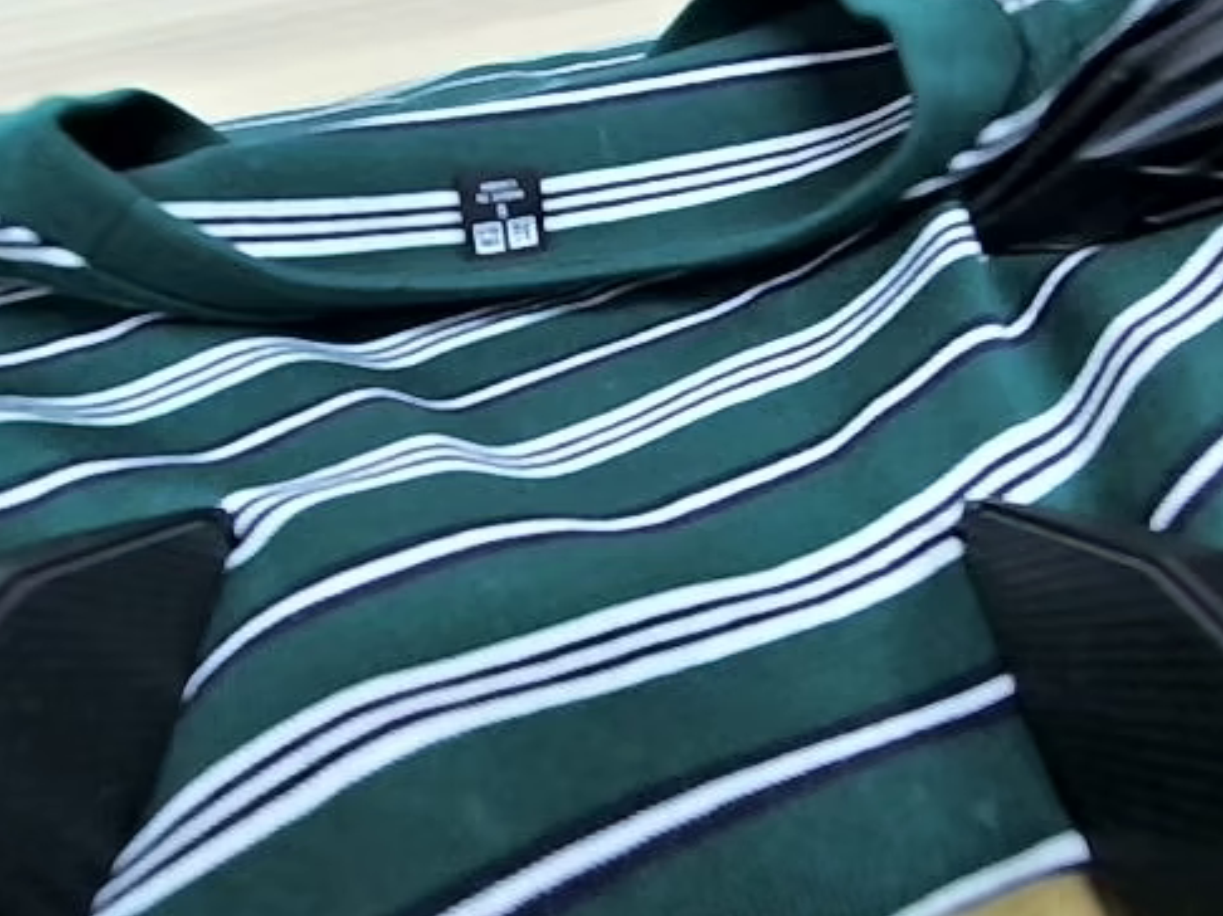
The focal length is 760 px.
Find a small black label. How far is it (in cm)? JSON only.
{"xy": [502, 207], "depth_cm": 14.8}
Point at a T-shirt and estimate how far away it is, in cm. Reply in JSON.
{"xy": [597, 378], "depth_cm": 13.4}
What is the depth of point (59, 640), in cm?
6.4
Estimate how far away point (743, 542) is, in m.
0.090
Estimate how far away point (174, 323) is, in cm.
14.2
